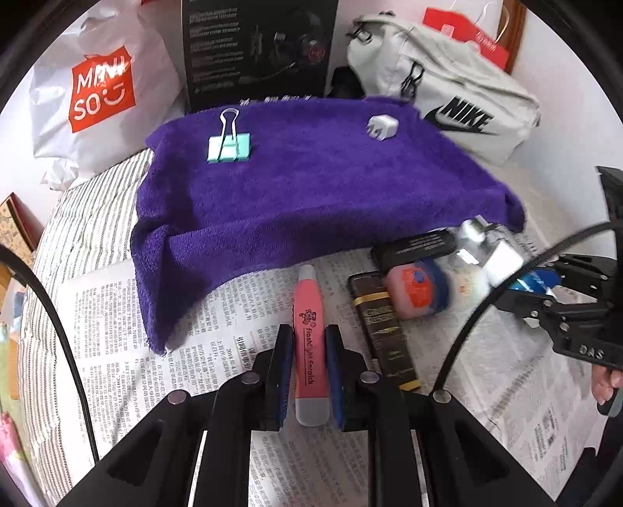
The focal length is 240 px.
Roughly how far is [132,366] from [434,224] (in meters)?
0.236

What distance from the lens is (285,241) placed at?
13.4 centimetres

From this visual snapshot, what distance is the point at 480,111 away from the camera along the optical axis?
23.8 cm

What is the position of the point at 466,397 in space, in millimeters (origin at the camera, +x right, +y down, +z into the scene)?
(99, 79, 110)

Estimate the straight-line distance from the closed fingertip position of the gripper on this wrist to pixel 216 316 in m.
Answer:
0.054

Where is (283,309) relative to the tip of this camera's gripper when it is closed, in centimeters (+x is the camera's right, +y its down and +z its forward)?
(-1.4, -1.2, 0.7)

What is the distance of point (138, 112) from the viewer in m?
0.178

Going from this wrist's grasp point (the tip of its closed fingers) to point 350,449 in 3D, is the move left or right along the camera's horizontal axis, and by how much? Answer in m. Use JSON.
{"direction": "right", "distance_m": 0.022}

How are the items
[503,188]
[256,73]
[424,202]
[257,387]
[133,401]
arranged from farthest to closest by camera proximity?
1. [256,73]
2. [503,188]
3. [424,202]
4. [133,401]
5. [257,387]

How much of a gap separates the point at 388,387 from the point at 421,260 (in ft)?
0.331

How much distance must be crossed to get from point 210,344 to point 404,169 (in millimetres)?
243

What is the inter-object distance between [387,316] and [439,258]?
7.9 cm

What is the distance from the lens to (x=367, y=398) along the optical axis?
0.236 feet

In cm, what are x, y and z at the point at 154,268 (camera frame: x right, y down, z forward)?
(-7.3, -0.1, 9.7)

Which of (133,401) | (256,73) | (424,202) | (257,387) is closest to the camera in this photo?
(257,387)

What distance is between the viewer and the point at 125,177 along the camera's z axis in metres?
0.203

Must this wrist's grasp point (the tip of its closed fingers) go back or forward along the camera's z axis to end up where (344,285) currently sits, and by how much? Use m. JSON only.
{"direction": "forward", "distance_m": 0.019}

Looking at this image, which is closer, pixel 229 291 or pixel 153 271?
pixel 153 271

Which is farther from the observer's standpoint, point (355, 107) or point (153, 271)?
point (355, 107)

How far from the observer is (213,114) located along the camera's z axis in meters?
0.216

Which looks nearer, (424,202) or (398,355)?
(398,355)

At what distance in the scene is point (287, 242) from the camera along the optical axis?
0.136 m

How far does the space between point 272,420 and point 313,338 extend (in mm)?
55

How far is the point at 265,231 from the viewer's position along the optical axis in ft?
0.409

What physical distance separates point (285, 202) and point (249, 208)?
0.029 metres

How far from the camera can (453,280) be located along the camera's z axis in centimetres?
12.6

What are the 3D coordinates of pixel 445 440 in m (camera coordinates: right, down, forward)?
(0.038, 0.047, 0.045)
